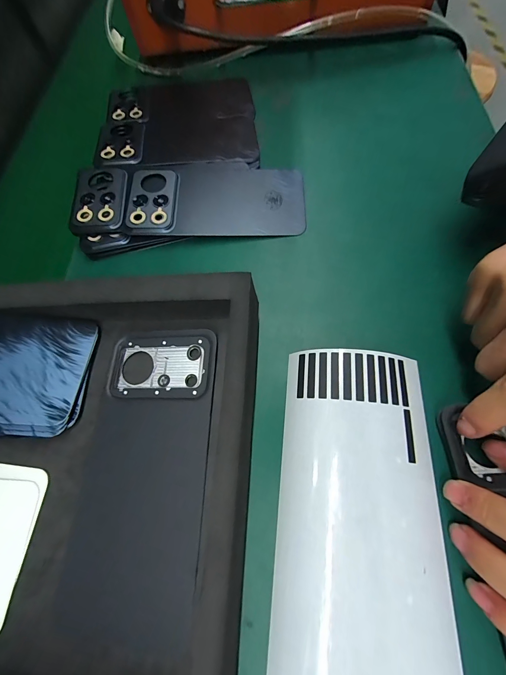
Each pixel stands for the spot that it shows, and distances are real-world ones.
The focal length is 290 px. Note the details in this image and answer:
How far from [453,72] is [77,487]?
506 mm

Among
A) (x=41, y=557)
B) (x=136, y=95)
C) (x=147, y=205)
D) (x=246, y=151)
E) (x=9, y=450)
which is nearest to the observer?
(x=41, y=557)

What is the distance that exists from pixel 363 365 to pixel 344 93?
12.36 inches

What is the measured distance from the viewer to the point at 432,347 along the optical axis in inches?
7.73

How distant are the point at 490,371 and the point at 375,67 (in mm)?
359

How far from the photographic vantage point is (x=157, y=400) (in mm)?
176

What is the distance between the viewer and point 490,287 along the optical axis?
0.154 metres

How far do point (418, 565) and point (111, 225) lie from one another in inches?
12.28

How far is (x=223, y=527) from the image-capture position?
0.398ft

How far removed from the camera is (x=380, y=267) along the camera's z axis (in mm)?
227

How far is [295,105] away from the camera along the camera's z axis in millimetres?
307

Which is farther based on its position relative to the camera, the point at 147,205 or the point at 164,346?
the point at 147,205

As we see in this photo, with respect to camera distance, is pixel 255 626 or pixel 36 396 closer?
pixel 255 626

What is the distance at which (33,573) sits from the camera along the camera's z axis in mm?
153

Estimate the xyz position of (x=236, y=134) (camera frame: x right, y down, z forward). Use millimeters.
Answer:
(-17, -210, 296)

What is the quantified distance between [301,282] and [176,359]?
4.46 inches

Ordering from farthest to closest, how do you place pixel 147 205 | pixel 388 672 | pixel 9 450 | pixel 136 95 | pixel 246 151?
pixel 136 95, pixel 246 151, pixel 147 205, pixel 9 450, pixel 388 672

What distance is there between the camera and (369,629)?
0.443ft

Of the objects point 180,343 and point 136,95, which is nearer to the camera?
point 180,343

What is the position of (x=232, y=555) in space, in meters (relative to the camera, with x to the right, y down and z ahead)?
(-0.009, 0.090, 0.118)

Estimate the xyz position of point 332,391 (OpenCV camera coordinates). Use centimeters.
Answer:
(4.9, 3.4, 17.7)

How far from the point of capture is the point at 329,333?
21.0cm

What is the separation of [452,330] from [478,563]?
0.434 feet
